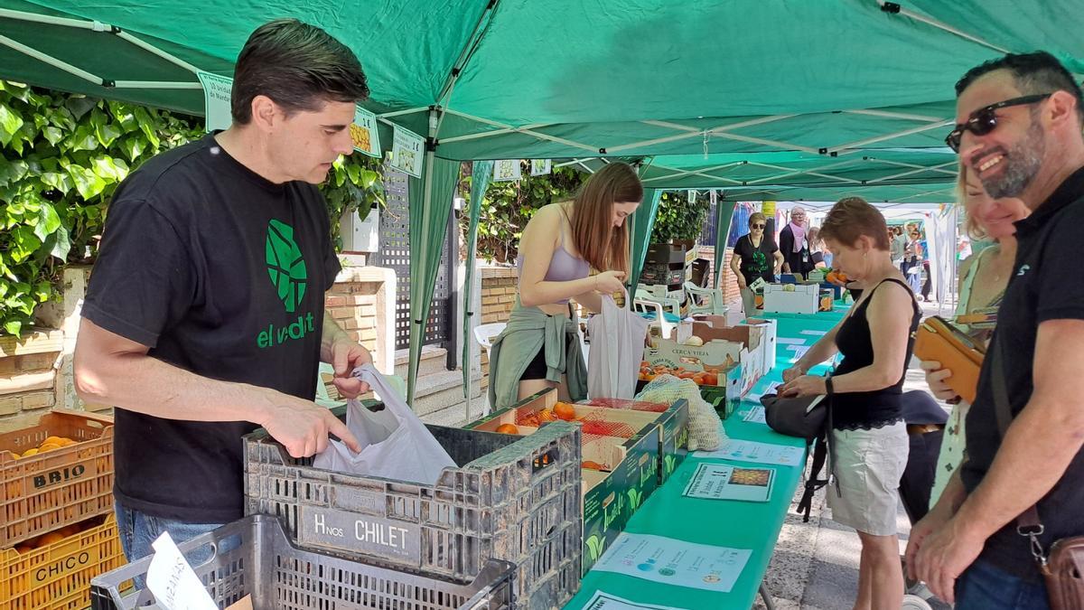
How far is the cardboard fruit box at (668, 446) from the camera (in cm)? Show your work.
Endpoints: (584, 406), (688, 406)
Real size ~ 33.3 cm
Size in pixels = 688 - 584 = 104 px
Focal length ~ 710 px
Distance = focal length * real size / size in pixels = 710 * 33.3 / 104 = 227.3 cm
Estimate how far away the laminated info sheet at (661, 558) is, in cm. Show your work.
Endpoints: (605, 551), (741, 571)
Real size ~ 30.7 cm
Size in pixels = sqrt((741 - 605)**2 + (571 - 551)**2) = 137 px
Distance = focal length * real size / size in pixels = 710 * 30.7 / 137 = 159.1 cm
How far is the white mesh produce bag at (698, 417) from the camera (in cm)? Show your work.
Endpoints: (652, 379), (722, 446)
Real size ~ 33.7 cm
Size in pixels = sqrt((722 - 652)**2 + (446 - 379)**2) = 97 px
Distance = focal length * real size / size in pixels = 710 * 33.7 / 97 = 246.7 cm
